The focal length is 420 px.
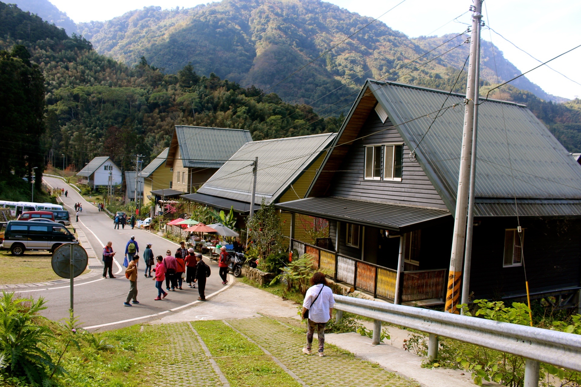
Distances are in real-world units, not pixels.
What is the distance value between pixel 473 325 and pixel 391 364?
155 cm

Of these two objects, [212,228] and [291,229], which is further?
[212,228]

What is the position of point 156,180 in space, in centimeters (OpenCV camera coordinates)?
(-1579, -148, 5022)

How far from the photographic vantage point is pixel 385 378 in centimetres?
550

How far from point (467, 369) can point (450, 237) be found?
8641mm

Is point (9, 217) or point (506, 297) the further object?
point (9, 217)

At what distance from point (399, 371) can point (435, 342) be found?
2.29 ft

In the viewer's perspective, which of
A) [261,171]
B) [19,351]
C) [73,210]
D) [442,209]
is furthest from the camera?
[73,210]

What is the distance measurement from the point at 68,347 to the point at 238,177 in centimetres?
2543

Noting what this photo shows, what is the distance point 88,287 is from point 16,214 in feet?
89.6

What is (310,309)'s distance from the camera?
23.6ft

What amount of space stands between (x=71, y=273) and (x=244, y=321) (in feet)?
15.1

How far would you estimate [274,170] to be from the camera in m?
28.1

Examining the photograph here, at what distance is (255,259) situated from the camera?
20641 millimetres

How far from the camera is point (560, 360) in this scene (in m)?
4.00

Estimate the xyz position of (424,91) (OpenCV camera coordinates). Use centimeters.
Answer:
(517, -394, 1644)

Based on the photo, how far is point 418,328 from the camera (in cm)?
595

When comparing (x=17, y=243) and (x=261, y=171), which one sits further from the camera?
(x=261, y=171)

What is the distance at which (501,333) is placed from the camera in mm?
4707

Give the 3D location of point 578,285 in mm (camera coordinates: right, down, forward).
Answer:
(10903, 3478, 16094)

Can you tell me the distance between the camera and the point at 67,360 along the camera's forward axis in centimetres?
622

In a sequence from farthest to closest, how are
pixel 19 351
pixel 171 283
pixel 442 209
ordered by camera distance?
1. pixel 171 283
2. pixel 442 209
3. pixel 19 351

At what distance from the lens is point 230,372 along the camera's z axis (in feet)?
20.6
